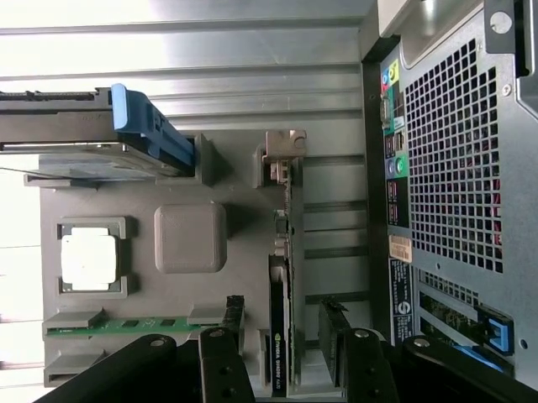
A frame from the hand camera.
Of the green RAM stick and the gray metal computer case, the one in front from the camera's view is the gray metal computer case.
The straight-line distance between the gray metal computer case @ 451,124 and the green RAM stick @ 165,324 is 24.2 cm.
